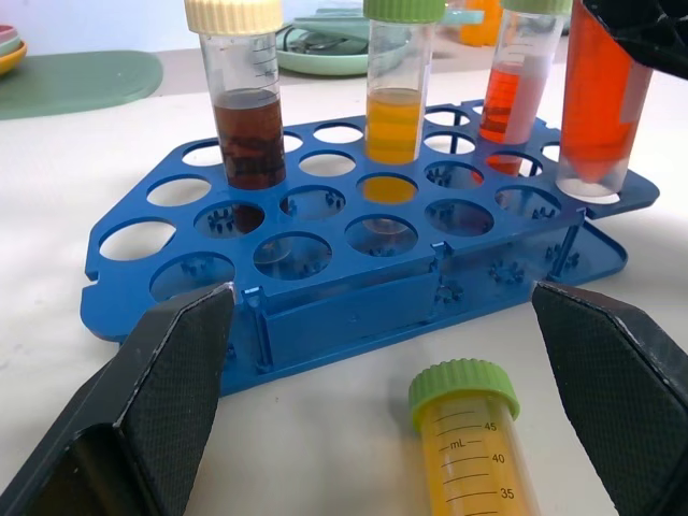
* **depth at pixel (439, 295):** 7.6 inches.
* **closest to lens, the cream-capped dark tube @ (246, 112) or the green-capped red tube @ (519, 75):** The cream-capped dark tube.
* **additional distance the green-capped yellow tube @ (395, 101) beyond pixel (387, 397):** 1.5 inches.
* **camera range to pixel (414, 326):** 7.1 inches.
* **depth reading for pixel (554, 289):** 3.7 inches.
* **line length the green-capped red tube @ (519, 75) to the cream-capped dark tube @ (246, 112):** 5.4 inches.
